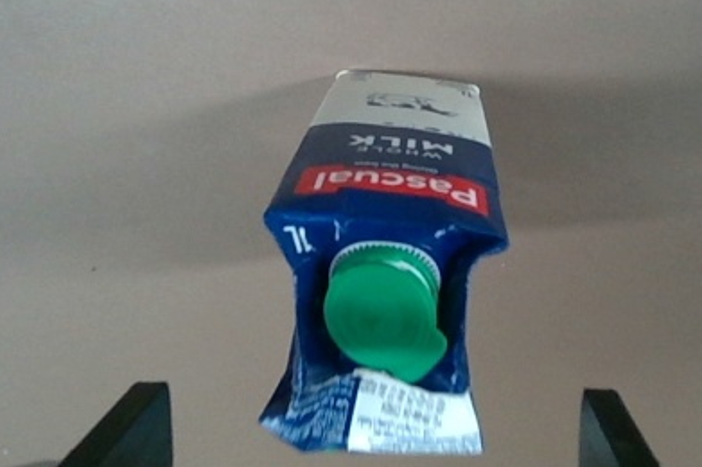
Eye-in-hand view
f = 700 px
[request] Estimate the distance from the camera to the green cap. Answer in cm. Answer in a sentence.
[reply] The green cap has a depth from the camera of 17.9 cm.
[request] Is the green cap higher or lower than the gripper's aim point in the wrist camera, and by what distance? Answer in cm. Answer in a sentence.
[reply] The TCP, moving up or down in the tool frame to center on the green cap, needs to go 2.4 cm up.
